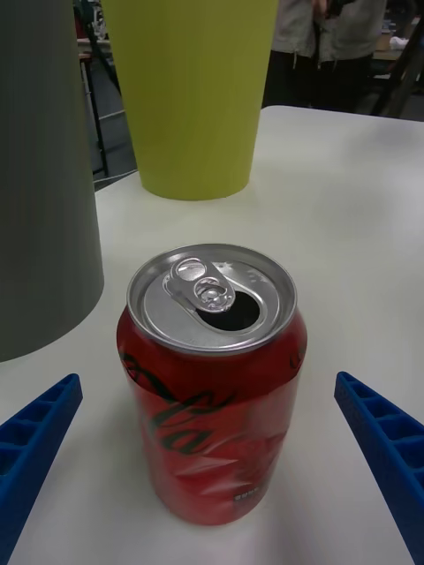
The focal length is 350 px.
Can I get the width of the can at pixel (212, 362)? 5.9 cm
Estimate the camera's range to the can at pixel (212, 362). 10.1 cm
